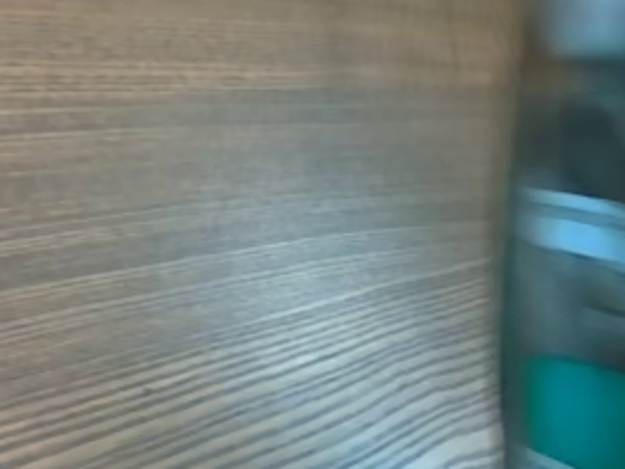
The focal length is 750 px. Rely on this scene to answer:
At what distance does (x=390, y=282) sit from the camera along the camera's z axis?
17.18 inches

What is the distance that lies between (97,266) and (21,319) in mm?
39

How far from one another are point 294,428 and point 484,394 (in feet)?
0.489

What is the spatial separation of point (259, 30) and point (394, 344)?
0.633ft

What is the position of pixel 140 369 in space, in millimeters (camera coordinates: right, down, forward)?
(-77, 60, 339)

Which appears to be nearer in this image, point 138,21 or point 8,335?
point 8,335

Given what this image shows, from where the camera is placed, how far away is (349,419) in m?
0.406

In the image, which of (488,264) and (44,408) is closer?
(44,408)

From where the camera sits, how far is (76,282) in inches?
12.88

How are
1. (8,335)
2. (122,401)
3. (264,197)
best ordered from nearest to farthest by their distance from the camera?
(8,335), (122,401), (264,197)

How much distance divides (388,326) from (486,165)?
0.480ft

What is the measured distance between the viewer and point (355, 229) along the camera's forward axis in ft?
1.398

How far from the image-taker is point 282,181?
1.313ft

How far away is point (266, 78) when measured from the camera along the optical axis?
403 mm

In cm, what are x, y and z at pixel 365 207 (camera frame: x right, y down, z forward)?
(3.1, -1.6, 43.3)

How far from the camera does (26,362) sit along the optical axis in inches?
12.23

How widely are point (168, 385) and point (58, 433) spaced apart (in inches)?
2.06

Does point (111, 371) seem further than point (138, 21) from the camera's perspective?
No

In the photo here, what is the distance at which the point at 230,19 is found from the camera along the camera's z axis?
393 millimetres

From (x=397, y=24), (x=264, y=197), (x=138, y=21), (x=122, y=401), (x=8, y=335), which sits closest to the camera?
(x=8, y=335)

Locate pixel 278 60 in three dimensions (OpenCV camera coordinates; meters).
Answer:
(-0.019, -0.096, 0.409)

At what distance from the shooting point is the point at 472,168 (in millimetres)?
495

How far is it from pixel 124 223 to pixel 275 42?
5.40 inches
